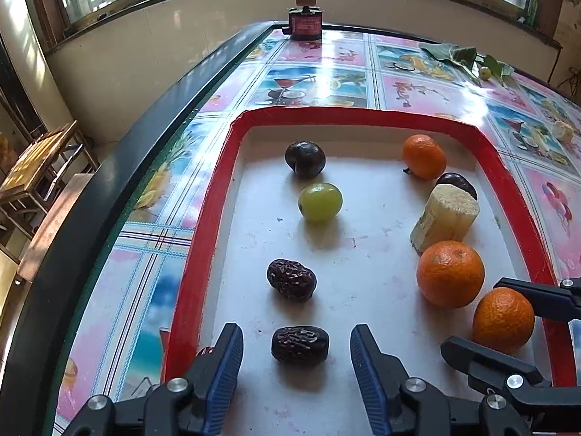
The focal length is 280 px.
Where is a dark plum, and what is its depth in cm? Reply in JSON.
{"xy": [305, 158], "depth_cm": 17.6}
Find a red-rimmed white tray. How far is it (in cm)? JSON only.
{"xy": [203, 241], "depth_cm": 14.3}
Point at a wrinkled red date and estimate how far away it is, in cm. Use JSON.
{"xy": [300, 344], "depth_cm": 12.0}
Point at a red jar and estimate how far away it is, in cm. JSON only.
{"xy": [305, 21], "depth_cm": 34.8}
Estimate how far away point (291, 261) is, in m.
0.14
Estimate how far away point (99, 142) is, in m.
1.46
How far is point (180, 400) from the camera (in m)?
0.07
